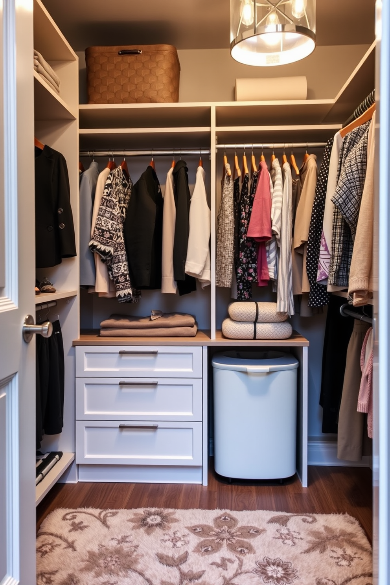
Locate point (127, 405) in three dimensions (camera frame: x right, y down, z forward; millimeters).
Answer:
(-355, 594, 2318)

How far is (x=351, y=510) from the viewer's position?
6.74 feet

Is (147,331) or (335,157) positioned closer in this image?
(335,157)

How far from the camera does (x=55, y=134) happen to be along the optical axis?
2330 mm

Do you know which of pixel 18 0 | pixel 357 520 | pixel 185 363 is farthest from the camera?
pixel 185 363

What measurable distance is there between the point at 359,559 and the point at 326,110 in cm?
215

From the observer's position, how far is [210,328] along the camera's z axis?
9.32ft

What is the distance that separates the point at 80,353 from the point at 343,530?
4.88 ft

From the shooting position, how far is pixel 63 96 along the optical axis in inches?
90.7

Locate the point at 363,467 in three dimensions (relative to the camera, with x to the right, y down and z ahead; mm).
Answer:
(975, 1009, 2545)

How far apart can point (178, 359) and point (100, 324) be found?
0.56m

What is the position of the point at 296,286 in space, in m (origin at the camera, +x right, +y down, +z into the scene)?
(0.55, -0.03, 2.39)

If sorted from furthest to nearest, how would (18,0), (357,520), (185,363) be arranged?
(185,363), (357,520), (18,0)

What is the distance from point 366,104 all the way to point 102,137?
1.40 meters

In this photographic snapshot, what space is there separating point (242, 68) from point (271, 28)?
1.18 metres

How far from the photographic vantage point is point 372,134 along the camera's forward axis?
1.53 m

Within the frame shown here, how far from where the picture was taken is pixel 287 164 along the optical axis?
7.75 ft

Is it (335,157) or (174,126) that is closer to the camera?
(335,157)

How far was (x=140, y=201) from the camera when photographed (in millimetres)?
2352

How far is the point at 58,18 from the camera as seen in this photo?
2422 mm

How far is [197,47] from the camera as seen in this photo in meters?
2.71

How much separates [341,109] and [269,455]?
1.90 meters

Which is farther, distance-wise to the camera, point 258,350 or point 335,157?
point 258,350
